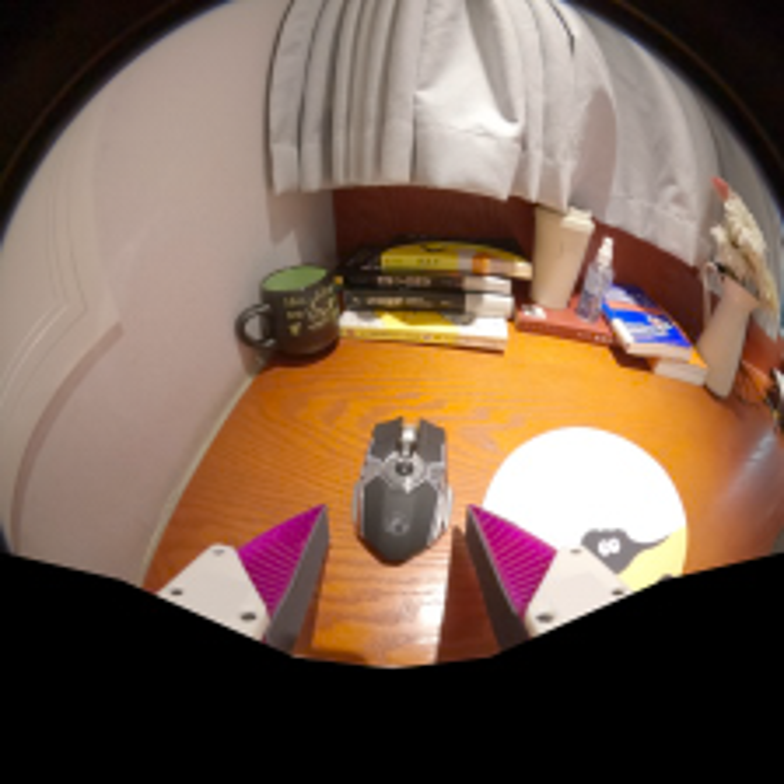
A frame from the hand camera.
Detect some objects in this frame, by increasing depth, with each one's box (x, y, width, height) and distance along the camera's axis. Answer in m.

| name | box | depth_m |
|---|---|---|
| black computer mouse | [354, 416, 98, 148] | 0.197 |
| round white mouse pad | [483, 427, 203, 161] | 0.219 |
| black mug | [234, 266, 106, 91] | 0.306 |
| white cup | [532, 206, 63, 102] | 0.334 |
| clear spray bottle | [578, 238, 34, 84] | 0.373 |
| book | [340, 312, 168, 42] | 0.376 |
| book | [343, 242, 189, 38] | 0.387 |
| book | [343, 287, 171, 31] | 0.396 |
| book | [336, 266, 175, 28] | 0.397 |
| book | [514, 294, 102, 52] | 0.398 |

